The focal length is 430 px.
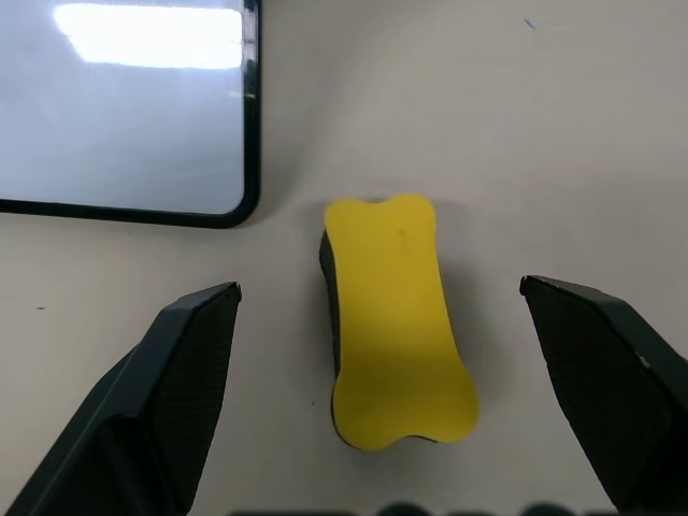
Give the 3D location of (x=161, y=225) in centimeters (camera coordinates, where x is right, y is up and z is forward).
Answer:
(-6.1, 1.1, 14.5)

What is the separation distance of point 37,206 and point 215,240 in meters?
0.062

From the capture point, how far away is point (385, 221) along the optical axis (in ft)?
0.420

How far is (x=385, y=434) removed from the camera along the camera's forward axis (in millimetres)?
105

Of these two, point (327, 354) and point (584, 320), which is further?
point (327, 354)

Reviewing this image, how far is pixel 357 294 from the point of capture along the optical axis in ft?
0.387

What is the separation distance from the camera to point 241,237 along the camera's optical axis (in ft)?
0.474

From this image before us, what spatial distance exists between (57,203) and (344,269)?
0.103 meters

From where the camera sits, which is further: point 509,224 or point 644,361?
point 509,224

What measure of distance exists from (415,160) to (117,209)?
103 mm

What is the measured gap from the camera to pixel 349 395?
107mm

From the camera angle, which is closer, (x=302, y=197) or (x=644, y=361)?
(x=644, y=361)

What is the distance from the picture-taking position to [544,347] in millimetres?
95

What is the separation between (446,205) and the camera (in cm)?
14.2

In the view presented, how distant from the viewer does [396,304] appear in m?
0.117

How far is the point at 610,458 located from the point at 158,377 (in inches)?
2.97

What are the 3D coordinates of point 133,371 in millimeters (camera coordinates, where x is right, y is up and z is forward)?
(-31, -17, 64)

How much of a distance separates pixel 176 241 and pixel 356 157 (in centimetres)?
6.7

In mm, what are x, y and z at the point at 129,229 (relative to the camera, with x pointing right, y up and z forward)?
(-72, 10, 145)

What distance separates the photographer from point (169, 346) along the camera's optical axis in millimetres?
68
